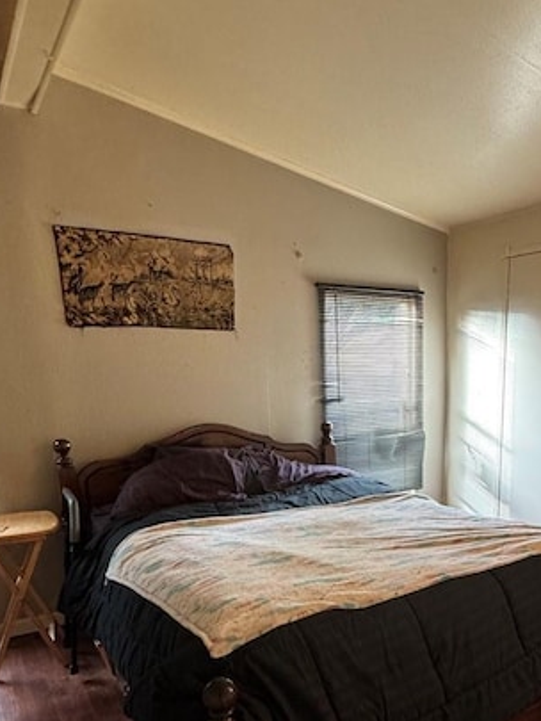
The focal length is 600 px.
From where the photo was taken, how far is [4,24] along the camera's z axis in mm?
2974

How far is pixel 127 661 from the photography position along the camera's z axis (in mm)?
1911

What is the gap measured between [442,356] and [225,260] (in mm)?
1811

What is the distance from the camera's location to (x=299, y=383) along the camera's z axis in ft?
13.1

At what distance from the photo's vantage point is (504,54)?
2571mm

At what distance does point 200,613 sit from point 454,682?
79cm

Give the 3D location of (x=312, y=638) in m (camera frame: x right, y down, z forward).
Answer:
(0.11, 0.76, 1.53)

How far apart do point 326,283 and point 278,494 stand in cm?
151

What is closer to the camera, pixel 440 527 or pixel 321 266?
pixel 440 527

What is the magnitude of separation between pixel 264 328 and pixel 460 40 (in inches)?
73.4

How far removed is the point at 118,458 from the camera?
3451mm

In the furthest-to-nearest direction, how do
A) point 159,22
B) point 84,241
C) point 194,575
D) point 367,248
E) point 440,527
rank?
point 367,248 → point 84,241 → point 159,22 → point 440,527 → point 194,575

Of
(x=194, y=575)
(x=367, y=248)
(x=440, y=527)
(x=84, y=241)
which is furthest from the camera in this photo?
(x=367, y=248)

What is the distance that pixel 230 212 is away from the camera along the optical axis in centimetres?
387

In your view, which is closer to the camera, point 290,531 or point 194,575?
point 194,575

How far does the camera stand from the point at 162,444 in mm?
3490

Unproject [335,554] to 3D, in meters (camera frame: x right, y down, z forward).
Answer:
(0.24, 0.72, 2.12)

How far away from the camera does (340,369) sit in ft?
13.5

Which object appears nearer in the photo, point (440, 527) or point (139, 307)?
point (440, 527)

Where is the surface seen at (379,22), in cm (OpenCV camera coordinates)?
(44, -120, 255)

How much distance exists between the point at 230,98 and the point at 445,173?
4.09ft

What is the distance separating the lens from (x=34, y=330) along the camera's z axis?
339cm

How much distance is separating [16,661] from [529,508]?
3.15 meters
